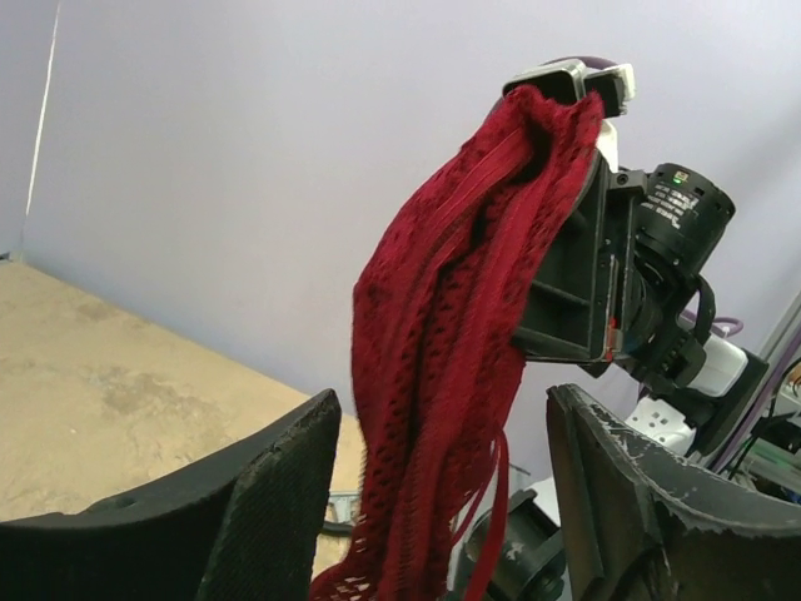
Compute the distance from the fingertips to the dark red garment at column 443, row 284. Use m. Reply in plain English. 0.040 meters, roughly.
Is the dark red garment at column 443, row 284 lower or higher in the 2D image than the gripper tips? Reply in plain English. In the 2D image, the dark red garment at column 443, row 284 appears higher than the gripper tips.
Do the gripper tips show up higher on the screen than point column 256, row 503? Yes.
